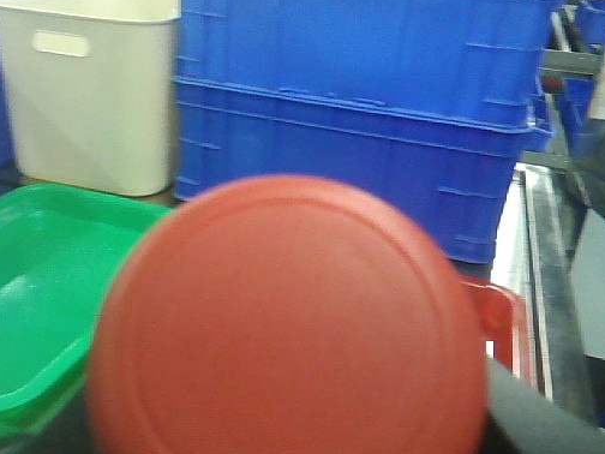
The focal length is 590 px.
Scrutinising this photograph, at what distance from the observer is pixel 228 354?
6.9 cm

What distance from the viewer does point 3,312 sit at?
1.754 feet

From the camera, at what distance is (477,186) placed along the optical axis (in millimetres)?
649

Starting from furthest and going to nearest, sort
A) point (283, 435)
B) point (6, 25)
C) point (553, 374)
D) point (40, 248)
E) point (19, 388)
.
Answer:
1. point (6, 25)
2. point (40, 248)
3. point (553, 374)
4. point (19, 388)
5. point (283, 435)

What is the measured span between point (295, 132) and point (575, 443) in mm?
632

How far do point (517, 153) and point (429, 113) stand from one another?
9.9cm

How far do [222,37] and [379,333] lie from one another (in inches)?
25.58

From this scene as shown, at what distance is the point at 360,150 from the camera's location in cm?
67.4

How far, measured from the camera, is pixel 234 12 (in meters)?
0.653

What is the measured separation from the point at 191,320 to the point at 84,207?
26.82 inches

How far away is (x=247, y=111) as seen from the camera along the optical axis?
694 mm

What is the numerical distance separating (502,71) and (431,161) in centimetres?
11.8

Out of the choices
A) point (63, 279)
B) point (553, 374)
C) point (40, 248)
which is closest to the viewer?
point (553, 374)

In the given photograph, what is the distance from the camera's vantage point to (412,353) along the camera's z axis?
0.231 feet

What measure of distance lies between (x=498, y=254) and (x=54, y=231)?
1.693 ft

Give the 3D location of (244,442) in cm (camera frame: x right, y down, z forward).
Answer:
(-0.6, 2.3, 6.5)

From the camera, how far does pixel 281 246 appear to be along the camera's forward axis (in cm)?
7.4

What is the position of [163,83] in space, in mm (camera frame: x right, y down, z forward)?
(-171, -177, 719)

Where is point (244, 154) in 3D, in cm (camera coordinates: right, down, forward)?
(-7.2, -8.9, 72.0)

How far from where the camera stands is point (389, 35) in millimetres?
615

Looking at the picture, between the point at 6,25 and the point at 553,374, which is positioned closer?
the point at 553,374

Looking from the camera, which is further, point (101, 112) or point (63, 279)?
point (101, 112)

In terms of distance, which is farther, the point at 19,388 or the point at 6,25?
the point at 6,25
